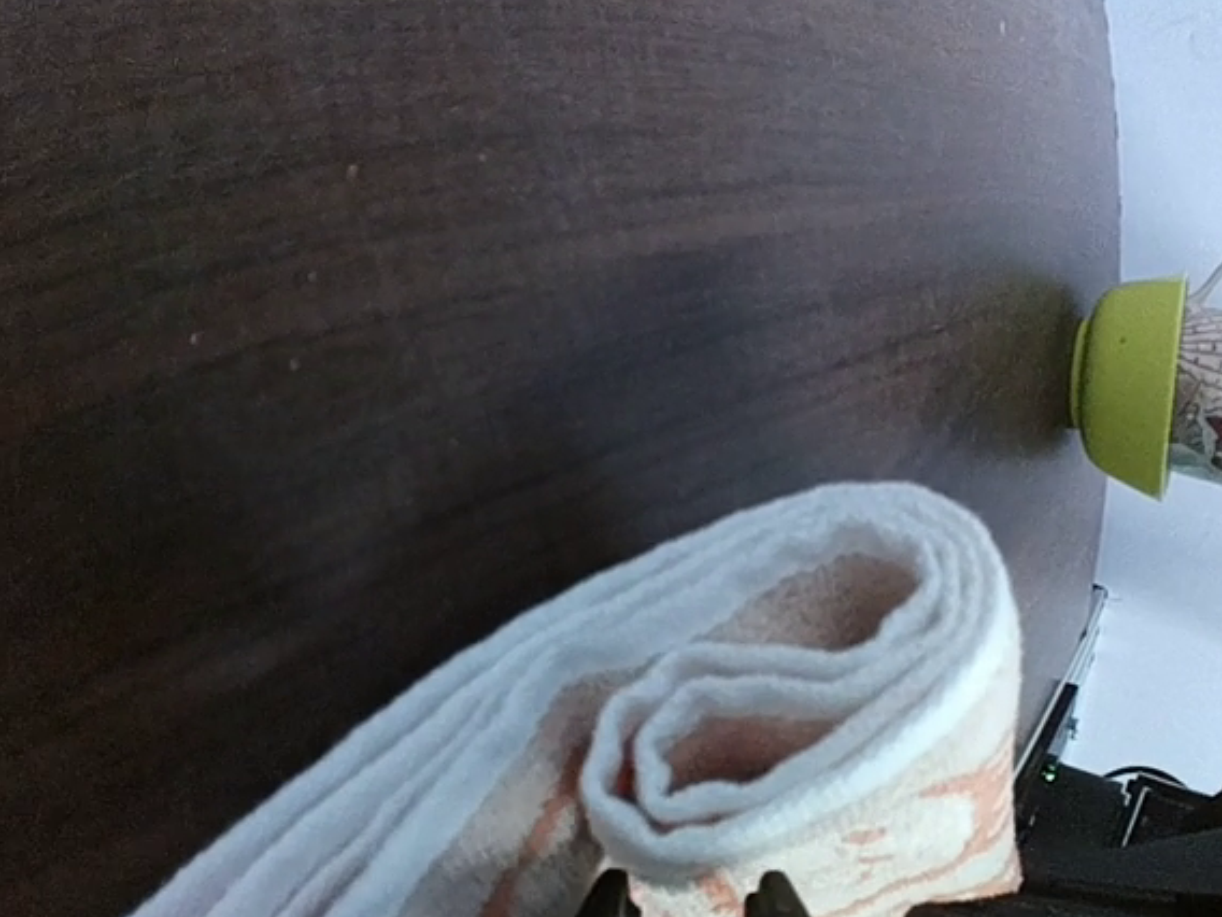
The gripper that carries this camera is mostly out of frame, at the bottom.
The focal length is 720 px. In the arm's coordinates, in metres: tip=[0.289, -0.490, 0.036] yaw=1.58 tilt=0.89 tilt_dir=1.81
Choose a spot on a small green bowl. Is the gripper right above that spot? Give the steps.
Small green bowl: at (1130, 339)
Where the gripper would land: (576, 832)
Gap right in the image: about 0.277 m
Gap up in the image: about 0.088 m
Image right, in the arm's axes = (cos(yaw), sin(yaw)) = (cos(1.58), sin(1.58)) = (-0.009, 1.000)
Image up, in the arm's axes = (-sin(yaw), cos(yaw)) = (-1.000, -0.009)
Move = gap right * image right + gap up * image up = 0.277 * (-0.009, 1.000) + 0.088 * (-1.000, -0.009) = (-0.090, 0.276) m
Goal = tip + move = (0.289, -0.490) + (-0.090, 0.276) = (0.199, -0.214) m
Length of the move = sqrt((-0.090)^2 + 0.276^2) = 0.290 m
Lined up (within 0.02 m)? 0.290 >= 0.02, so no
